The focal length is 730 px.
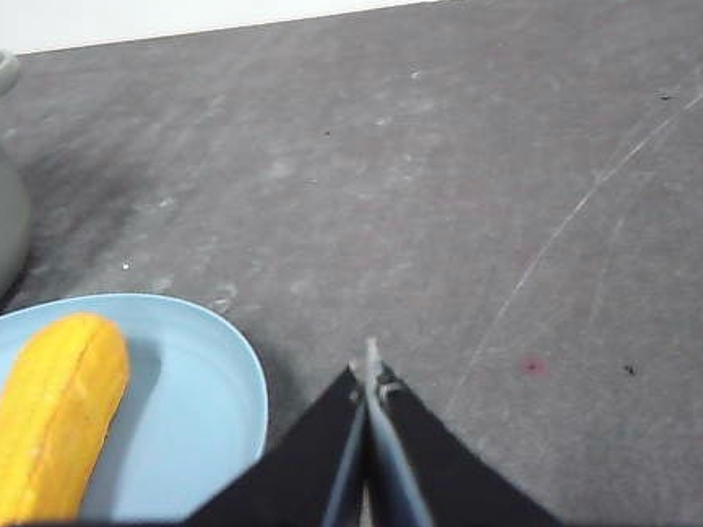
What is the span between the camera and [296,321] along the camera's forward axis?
348mm

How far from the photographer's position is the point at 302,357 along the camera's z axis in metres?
0.33

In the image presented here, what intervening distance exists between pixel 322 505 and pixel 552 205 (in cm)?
32.8

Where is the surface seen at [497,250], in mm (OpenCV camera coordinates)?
(73, -6, 362)

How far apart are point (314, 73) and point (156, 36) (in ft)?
0.88

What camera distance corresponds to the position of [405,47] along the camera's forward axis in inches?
24.73

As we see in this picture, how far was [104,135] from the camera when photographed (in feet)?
1.93

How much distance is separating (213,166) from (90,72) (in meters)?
0.31

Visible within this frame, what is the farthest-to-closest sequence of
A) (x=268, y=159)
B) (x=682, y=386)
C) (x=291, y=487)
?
(x=268, y=159), (x=682, y=386), (x=291, y=487)

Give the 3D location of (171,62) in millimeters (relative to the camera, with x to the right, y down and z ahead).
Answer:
(-175, -197, 713)

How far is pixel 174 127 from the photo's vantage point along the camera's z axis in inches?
22.74

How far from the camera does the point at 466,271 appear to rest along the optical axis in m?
0.35

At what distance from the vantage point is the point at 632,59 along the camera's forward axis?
1.698 ft

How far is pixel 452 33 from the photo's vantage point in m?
0.63

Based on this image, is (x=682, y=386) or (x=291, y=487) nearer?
(x=291, y=487)

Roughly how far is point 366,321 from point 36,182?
1.040 feet

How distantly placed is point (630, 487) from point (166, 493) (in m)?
0.16

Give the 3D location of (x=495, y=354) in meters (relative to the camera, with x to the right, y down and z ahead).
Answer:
(0.060, 0.038, 0.305)

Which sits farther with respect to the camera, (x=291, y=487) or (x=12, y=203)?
(x=12, y=203)

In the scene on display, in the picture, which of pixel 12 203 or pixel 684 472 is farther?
pixel 12 203

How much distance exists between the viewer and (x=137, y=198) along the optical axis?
48.5cm

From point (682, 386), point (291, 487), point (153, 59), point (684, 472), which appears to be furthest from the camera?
point (153, 59)

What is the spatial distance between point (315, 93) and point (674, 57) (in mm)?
266
